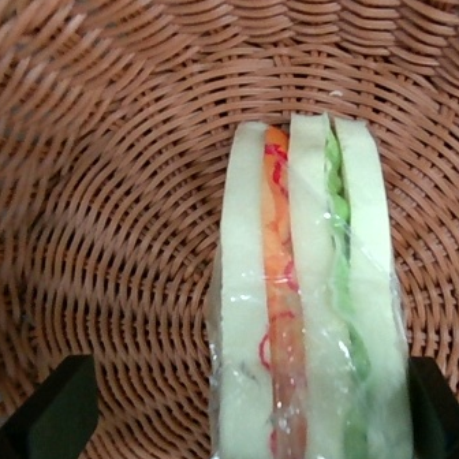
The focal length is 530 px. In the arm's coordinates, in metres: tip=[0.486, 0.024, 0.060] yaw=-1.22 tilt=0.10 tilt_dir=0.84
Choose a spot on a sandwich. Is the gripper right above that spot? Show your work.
Sandwich: at (312, 313)
Where the gripper would land: (255, 366)
Offset right in the picture ≈ 0.018 m
Offset up in the picture ≈ 0.023 m
Picture right, in the arm's axes = (cos(yaw), sin(yaw)) = (cos(-1.22), sin(-1.22)) = (0.344, -0.939)
Picture up, in the arm's axes = (-sin(yaw), cos(yaw)) = (0.939, 0.344)
Move = offset right * picture right + offset up * picture up = 0.018 * (0.344, -0.939) + 0.023 * (0.939, 0.344) = (0.028, -0.009) m
New position = tip + move = (0.486, 0.024) + (0.028, -0.009) = (0.514, 0.015) m
Distance to move = sqrt(0.028^2 + (-0.009)^2) = 0.029 m
Lined up (within 0.02 m)? 0.029 >= 0.02, so no
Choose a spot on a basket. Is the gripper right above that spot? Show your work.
Basket: at (100, 134)
Where the gripper would land: (255, 366)
Offset right in the picture ≈ -0.066 m
Offset up in the picture ≈ 0.075 m
Picture right, in the arm's axes = (cos(yaw), sin(yaw)) = (cos(-1.22), sin(-1.22)) = (0.344, -0.939)
Picture up, in the arm's axes = (-sin(yaw), cos(yaw)) = (0.939, 0.344)
Move = offset right * picture right + offset up * picture up = -0.066 * (0.344, -0.939) + 0.075 * (0.939, 0.344) = (0.048, 0.088) m
New position = tip + move = (0.486, 0.024) + (0.048, 0.088) = (0.534, 0.112) m
Distance to move = sqrt(0.048^2 + 0.088^2) = 0.100 m
Lined up (within 0.02 m)? 0.100 >= 0.02, so no
